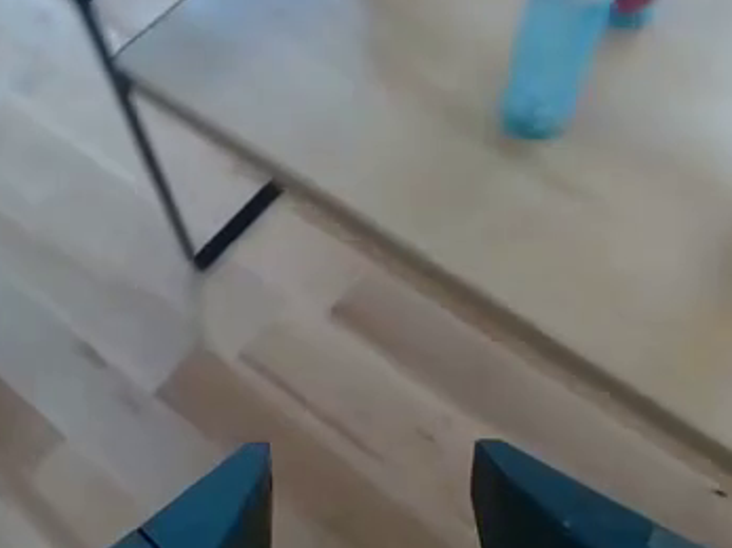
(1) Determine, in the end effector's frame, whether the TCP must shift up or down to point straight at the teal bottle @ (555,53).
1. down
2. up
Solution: 2
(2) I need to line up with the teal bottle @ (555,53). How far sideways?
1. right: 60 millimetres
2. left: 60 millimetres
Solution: 1
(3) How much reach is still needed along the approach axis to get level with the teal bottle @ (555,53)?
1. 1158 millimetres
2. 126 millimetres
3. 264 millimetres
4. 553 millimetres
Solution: 2
